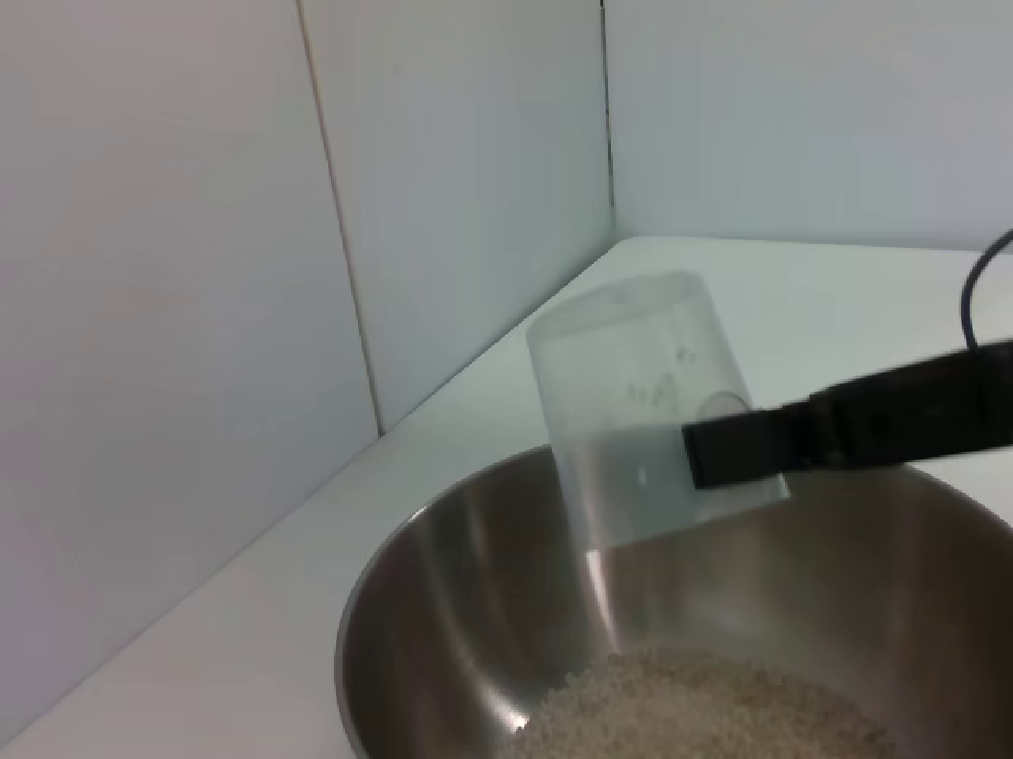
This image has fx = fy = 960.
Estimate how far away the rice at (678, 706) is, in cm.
35.8
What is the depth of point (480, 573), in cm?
38.2
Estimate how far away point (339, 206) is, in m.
0.54
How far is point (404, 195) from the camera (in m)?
0.59
